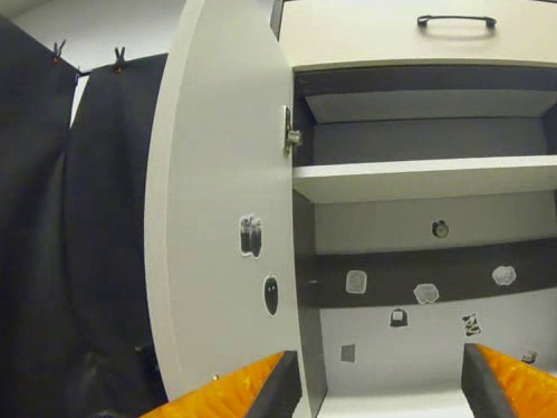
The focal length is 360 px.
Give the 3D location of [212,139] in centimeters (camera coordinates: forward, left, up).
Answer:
(24.3, 4.8, 5.4)

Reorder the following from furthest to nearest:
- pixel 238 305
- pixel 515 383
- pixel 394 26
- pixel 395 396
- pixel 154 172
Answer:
pixel 395 396
pixel 394 26
pixel 238 305
pixel 154 172
pixel 515 383

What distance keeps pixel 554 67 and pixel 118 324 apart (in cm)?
112.3

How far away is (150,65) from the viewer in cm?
101.2

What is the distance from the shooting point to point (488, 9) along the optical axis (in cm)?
36.3

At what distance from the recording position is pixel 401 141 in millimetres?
626

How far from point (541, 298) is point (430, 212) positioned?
0.30 meters

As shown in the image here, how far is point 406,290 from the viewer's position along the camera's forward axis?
23.82 inches

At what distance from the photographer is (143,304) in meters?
0.90

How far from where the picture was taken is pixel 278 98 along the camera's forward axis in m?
0.39

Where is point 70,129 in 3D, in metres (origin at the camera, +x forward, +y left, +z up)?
(0.919, 0.641, 0.245)

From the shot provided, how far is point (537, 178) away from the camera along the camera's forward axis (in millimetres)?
420

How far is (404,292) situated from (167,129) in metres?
0.55

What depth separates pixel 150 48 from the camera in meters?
1.34

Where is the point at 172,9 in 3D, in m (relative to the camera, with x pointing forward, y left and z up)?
(1.467, 0.601, 1.072)

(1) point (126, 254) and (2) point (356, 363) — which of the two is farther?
(1) point (126, 254)

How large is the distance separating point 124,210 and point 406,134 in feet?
2.46

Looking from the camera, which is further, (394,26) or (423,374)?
(423,374)

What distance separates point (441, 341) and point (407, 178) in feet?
1.29

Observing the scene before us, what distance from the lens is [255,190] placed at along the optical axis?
1.054ft

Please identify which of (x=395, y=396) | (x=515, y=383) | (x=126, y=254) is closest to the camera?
(x=515, y=383)

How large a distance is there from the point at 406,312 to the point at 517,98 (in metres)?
0.48

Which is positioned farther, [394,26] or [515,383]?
[394,26]
